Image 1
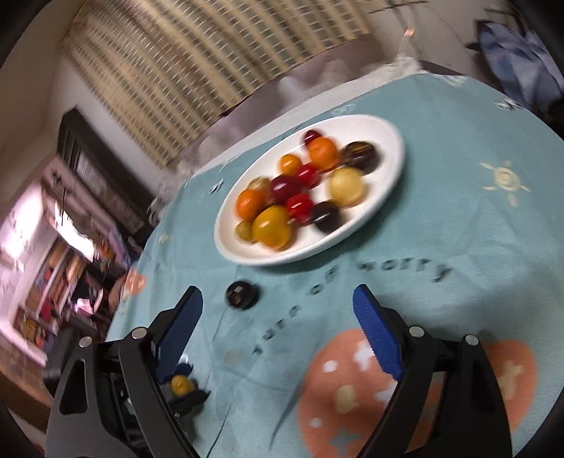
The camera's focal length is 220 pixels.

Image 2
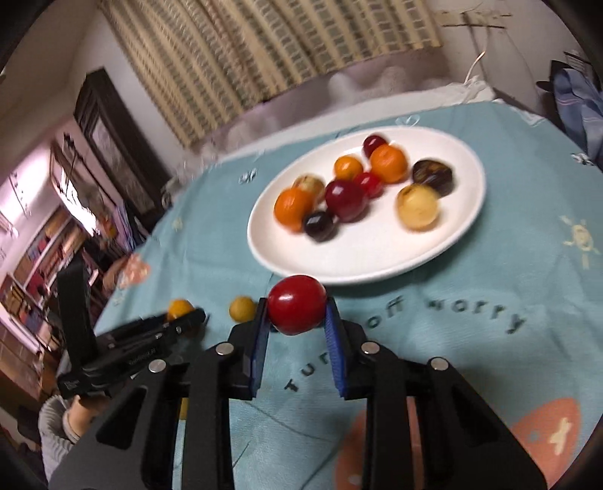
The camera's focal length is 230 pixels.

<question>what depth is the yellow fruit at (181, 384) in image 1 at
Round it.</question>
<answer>Approx. 16 centimetres</answer>
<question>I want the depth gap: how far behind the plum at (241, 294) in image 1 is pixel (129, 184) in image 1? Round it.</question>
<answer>Approx. 117 centimetres</answer>
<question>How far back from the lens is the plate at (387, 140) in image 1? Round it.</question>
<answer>Approx. 20 centimetres</answer>
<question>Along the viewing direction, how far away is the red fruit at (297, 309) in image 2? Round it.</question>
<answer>Approx. 11 centimetres</answer>
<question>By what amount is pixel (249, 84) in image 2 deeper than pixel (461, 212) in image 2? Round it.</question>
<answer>Approx. 62 centimetres</answer>
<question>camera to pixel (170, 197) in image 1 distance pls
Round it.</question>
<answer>Approx. 116 centimetres</answer>
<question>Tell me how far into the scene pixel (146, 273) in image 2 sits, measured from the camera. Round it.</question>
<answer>Approx. 39 centimetres</answer>
